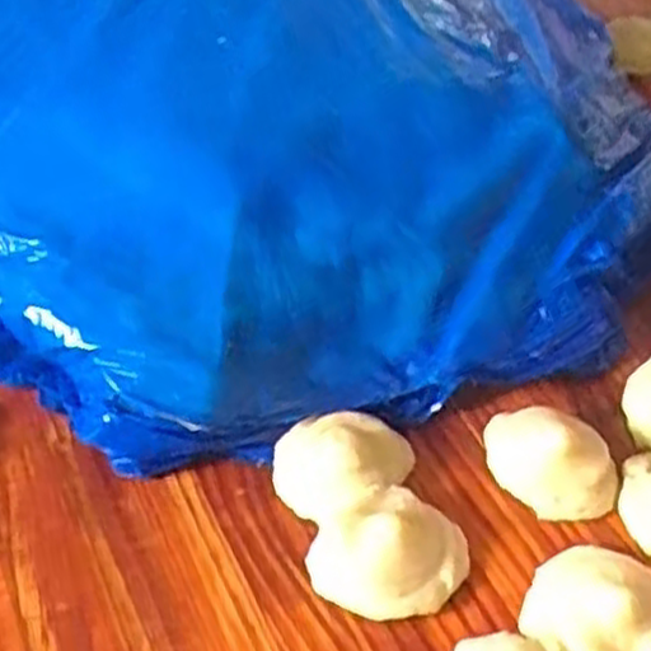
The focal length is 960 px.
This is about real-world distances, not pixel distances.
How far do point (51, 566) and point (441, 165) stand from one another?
0.389 meters

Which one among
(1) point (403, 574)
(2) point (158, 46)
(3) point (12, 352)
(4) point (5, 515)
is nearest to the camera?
(1) point (403, 574)

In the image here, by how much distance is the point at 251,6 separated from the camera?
0.839 m

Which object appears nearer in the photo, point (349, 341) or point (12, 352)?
point (349, 341)

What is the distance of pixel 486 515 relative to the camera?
62.7 cm

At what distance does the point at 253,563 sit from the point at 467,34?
0.483 meters

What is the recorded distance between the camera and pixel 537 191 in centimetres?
70.5

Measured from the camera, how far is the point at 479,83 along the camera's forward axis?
0.761 meters

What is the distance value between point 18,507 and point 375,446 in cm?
23.7

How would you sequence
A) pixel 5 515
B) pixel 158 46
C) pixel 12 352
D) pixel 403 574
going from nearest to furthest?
pixel 403 574 → pixel 5 515 → pixel 12 352 → pixel 158 46

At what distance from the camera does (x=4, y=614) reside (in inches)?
22.22

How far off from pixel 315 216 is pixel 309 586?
0.258m

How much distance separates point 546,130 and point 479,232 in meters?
0.103

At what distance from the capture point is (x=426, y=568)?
567 mm

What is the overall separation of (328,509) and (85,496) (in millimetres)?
161

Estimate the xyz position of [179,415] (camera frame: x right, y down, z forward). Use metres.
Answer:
(-0.095, 0.058, 0.628)

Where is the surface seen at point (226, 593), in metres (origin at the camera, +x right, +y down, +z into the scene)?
(-0.060, 0.161, 0.584)

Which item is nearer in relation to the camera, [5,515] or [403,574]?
[403,574]

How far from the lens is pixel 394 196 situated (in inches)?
27.25

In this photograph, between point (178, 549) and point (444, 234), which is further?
point (444, 234)

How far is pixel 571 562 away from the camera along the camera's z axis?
1.858 ft

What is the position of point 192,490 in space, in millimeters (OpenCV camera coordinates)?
(-87, 108, 631)

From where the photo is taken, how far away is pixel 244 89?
0.751 m
